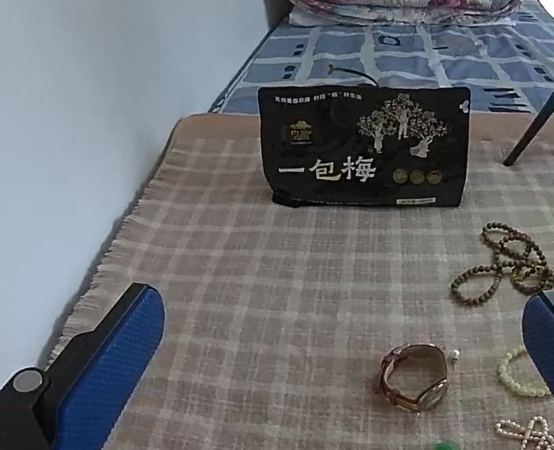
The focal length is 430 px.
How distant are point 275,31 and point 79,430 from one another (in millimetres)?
1271

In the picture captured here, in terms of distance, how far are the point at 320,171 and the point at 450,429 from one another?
31.5 cm

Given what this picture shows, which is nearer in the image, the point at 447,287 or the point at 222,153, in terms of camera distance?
the point at 447,287

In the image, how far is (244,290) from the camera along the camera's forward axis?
17.17 inches

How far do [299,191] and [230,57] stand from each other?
0.538 meters

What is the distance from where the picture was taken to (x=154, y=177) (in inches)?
23.91

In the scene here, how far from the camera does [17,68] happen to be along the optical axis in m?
0.350

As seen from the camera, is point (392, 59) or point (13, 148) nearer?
point (13, 148)

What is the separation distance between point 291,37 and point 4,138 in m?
0.940

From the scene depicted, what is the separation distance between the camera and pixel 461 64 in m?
0.856

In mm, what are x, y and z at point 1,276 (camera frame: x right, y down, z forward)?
(-264, 57, 354)

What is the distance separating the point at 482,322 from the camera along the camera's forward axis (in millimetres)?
363

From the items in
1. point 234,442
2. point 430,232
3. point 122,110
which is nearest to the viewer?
point 234,442

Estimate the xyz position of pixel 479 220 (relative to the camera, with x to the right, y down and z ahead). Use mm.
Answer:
(233, -1, 465)

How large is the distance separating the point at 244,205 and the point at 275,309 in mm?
168

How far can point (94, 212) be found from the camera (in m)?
0.502

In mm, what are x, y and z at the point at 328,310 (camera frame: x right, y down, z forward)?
(47, 81, 406)

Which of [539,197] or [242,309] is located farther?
[539,197]

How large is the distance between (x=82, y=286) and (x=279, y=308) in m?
0.243

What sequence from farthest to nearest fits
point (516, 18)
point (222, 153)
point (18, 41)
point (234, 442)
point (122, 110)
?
point (516, 18) → point (222, 153) → point (122, 110) → point (18, 41) → point (234, 442)

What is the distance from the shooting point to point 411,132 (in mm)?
453

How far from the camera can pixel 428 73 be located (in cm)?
82.1

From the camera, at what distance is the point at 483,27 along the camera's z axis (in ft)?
3.479
